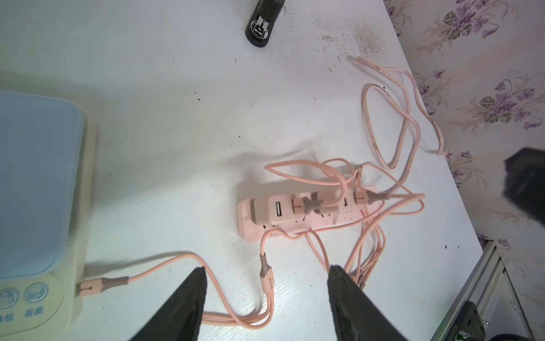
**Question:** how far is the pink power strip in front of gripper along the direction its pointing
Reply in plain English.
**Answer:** Along the gripper's pointing direction, the pink power strip lies ahead of the fingertips by 97 millimeters.

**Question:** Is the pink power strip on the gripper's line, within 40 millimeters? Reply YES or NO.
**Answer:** NO

